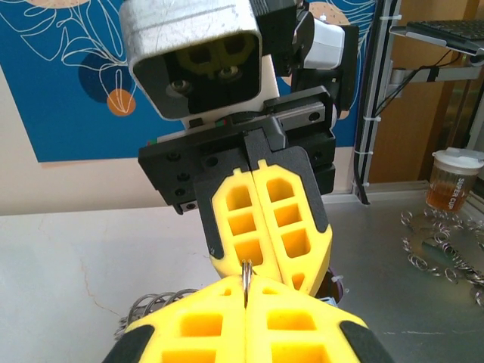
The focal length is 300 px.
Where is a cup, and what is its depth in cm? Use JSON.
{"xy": [456, 170], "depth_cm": 63.5}
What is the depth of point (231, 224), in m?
0.13
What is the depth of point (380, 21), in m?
0.58
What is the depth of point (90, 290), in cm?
52.1
